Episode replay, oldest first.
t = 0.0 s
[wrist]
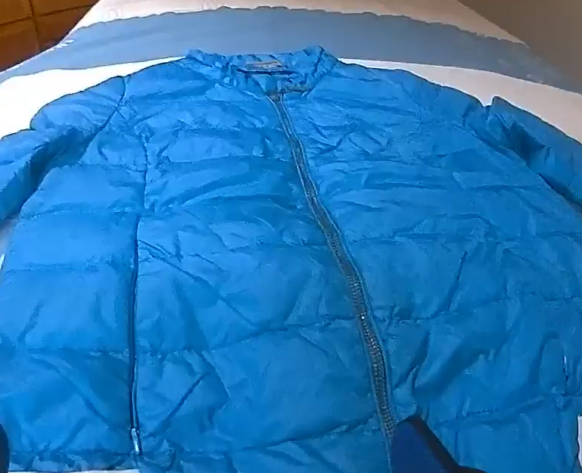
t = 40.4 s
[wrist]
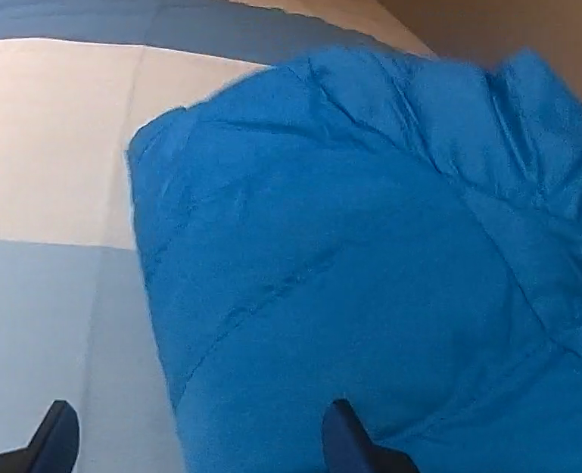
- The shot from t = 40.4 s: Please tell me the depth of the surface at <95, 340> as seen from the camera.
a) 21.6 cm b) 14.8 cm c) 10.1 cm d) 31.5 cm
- a
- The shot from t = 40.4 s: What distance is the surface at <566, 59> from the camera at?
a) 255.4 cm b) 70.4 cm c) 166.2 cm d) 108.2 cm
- d
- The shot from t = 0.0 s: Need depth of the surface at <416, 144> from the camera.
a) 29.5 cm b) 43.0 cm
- b
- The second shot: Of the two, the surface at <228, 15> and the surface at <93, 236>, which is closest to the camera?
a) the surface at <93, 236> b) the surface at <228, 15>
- a
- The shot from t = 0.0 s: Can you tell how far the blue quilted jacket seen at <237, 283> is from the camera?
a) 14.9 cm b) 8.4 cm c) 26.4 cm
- c
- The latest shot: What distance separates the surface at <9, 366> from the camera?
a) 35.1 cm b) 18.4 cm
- b
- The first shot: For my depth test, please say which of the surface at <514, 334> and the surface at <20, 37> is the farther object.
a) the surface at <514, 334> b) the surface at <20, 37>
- b
